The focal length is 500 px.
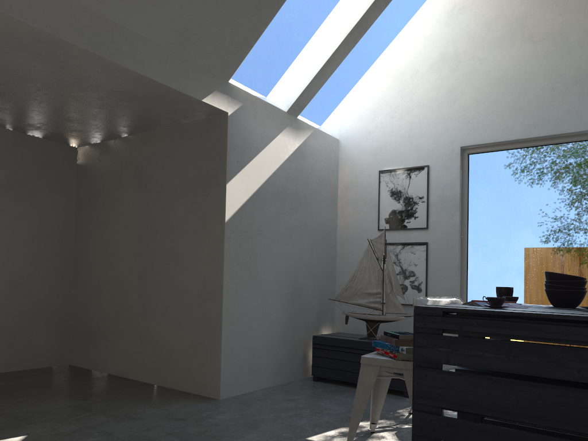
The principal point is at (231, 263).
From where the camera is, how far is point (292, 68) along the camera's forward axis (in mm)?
4354

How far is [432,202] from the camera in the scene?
14.9 ft

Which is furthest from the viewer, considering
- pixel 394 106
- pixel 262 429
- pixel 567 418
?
pixel 394 106

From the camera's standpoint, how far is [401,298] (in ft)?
15.3

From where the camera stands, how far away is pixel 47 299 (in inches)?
185

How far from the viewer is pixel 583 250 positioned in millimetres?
3901

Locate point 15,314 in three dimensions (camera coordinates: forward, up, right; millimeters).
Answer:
(4451, -452, -1926)

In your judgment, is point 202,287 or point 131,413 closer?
point 131,413

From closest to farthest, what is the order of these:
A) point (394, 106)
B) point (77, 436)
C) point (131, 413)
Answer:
point (77, 436) < point (131, 413) < point (394, 106)

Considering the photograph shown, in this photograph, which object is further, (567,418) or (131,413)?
(131,413)

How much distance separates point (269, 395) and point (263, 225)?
4.43 ft

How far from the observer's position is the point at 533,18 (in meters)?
4.10

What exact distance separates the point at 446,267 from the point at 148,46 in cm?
307

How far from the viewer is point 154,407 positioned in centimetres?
338

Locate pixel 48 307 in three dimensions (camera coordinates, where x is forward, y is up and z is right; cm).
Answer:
(470, -41, -172)

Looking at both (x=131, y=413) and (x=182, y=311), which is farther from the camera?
(x=182, y=311)

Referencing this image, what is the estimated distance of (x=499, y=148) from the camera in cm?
427

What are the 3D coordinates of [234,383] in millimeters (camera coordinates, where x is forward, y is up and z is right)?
(3810, -914, 10)

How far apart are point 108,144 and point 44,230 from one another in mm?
1004

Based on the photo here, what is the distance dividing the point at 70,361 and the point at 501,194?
421 centimetres

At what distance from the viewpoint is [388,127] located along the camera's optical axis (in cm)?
483

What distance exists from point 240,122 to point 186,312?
1.53 m

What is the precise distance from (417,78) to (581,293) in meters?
2.63
